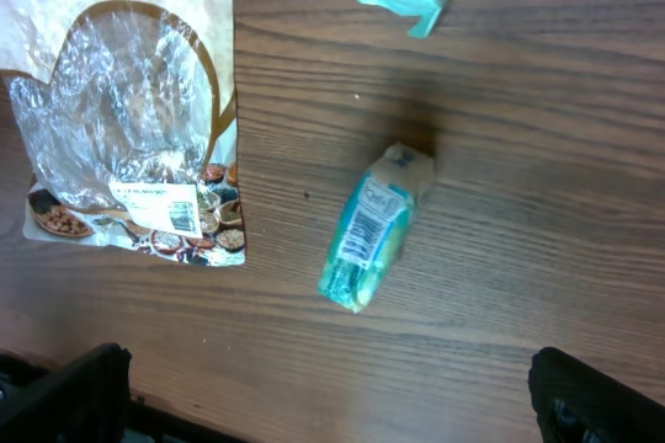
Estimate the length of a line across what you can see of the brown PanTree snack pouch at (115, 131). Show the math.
Physical span ≈ 11.6 cm
Endpoints: (22, 137), (235, 125)
Span in pixels = √((235 − 22)² + (137 − 125)²) = 213 px
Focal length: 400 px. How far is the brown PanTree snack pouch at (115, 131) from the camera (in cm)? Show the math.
Depth = focal length × physical span ÷ span in pixels = 400 × 11.6 ÷ 213 = 21.8 cm
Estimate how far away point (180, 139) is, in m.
0.228
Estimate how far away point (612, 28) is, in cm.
16.0
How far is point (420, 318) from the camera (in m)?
0.253
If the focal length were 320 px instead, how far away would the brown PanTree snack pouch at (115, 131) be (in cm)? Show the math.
Depth = focal length × physical span ÷ span in pixels = 320 × 11.6 ÷ 213 = 17.4 cm
